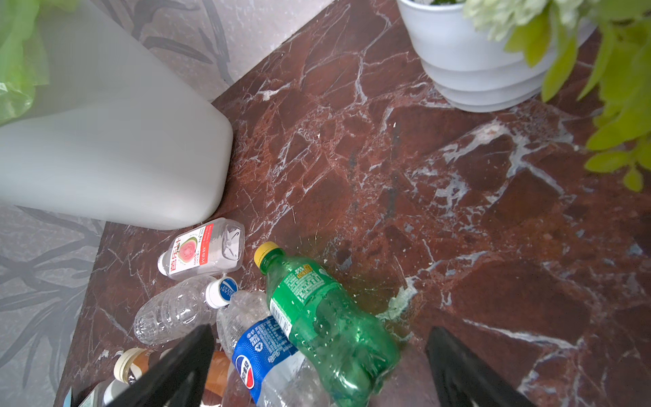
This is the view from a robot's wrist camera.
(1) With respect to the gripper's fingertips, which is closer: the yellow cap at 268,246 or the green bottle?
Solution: the green bottle
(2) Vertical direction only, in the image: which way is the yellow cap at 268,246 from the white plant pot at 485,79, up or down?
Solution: down
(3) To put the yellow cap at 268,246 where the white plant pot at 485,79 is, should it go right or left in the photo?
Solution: right
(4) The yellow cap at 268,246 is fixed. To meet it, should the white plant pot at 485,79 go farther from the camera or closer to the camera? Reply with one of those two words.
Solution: farther
